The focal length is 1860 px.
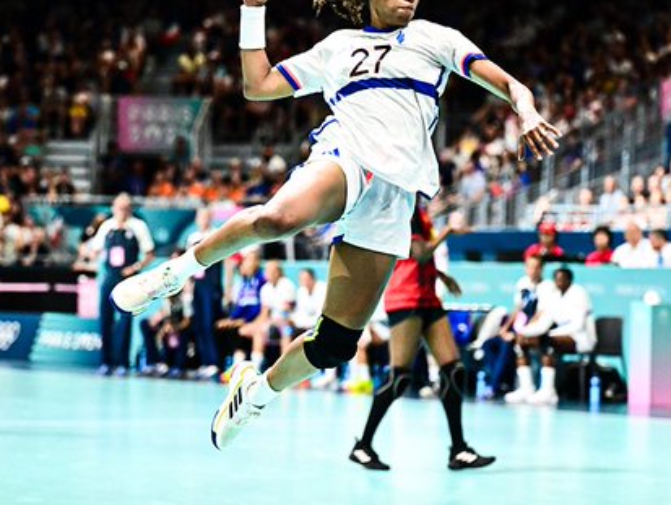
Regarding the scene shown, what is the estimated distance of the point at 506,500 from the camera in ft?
36.5

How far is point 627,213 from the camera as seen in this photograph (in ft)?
84.6

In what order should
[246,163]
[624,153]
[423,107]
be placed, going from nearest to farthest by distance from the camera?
[423,107] < [624,153] < [246,163]

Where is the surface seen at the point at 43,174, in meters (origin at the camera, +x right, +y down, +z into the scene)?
(-5.72, -1.53, 36.54)

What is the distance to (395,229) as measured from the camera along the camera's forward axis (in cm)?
824

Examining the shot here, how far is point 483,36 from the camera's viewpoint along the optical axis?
136 feet

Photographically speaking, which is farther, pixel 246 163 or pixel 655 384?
pixel 246 163

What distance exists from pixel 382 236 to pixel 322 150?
1.56 feet

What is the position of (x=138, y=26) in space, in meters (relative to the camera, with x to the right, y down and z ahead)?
(-4.48, -5.15, 42.61)

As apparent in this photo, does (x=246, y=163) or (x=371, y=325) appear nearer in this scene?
(x=371, y=325)

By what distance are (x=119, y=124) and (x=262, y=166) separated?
4260 millimetres

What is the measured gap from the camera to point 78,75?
40.7 metres

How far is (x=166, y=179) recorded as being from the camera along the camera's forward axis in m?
35.8

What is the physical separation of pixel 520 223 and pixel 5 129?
13.6m

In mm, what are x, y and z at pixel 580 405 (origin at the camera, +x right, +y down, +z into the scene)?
(2588, 1611, 19637)

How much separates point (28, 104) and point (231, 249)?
3238 cm

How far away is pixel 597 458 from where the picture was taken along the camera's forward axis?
549 inches

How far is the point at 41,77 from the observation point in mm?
40623

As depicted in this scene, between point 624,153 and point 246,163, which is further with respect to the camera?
point 246,163

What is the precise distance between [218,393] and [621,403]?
4.40 meters

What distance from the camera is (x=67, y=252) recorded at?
32.6 m

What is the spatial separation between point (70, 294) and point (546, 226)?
403 inches

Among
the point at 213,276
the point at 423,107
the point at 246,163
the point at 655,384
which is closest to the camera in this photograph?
the point at 423,107
